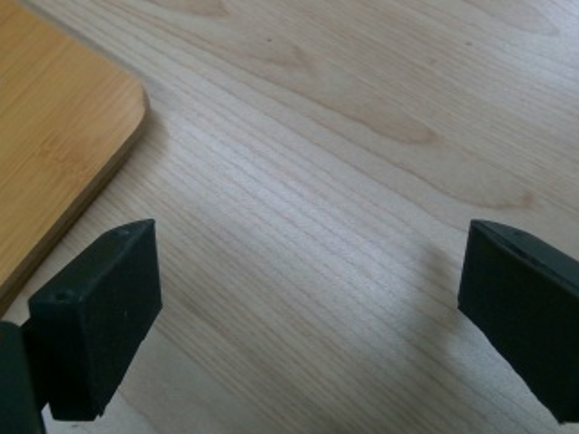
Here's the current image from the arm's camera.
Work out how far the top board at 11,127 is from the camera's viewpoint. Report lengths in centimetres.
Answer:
approximately 11.8 centimeters
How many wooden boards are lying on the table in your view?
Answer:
There is one wooden board on the table.
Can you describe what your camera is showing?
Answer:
I see a light wood-grain tabletop with part of a golden-brown wooden board at the upper left, and my dark gripper fingers at the left and right edges.
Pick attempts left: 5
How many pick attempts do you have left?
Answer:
I have 5 pick attempts left.
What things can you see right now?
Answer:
I can see a wooden board, a wood-grain tabletop and my dark gripper fingers.
